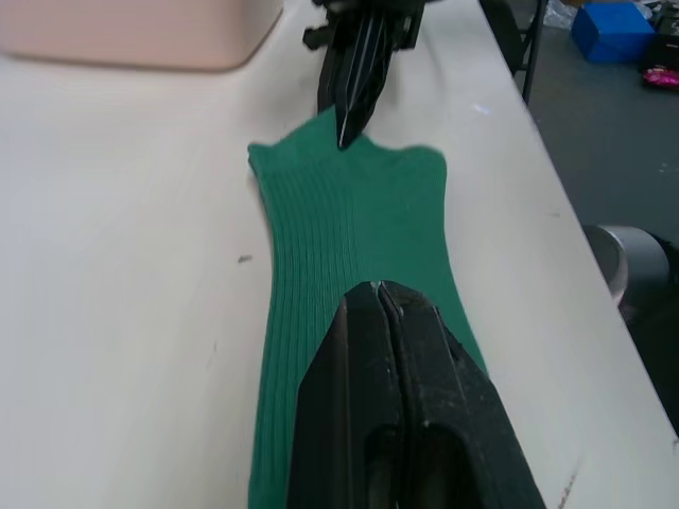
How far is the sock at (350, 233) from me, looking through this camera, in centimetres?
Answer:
18.1 cm
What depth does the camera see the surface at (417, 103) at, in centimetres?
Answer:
28.6 cm
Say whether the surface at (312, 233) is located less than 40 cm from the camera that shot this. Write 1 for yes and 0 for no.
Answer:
1
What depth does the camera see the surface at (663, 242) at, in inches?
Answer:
13.0 in
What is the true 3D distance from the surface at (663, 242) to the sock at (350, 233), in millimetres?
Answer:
293 mm
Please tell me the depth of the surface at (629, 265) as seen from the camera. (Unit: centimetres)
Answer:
32.7 cm
